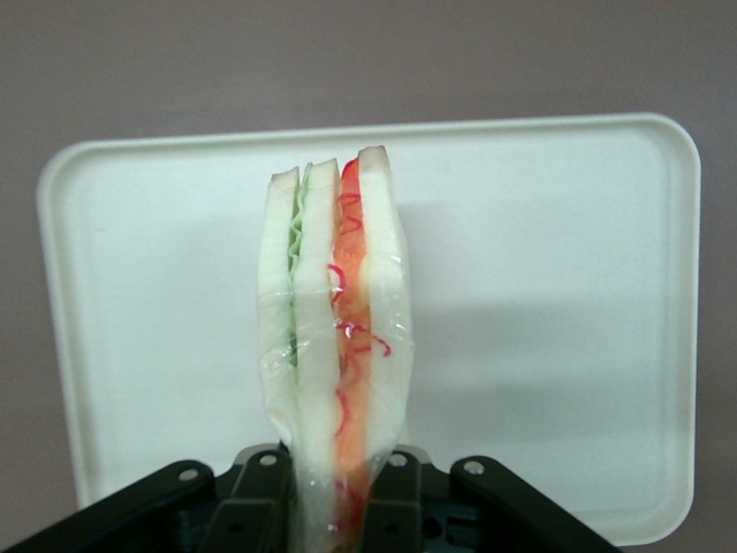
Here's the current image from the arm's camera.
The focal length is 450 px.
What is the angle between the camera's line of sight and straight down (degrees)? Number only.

5

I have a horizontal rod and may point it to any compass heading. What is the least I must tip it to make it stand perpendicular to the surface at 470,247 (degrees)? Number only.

89

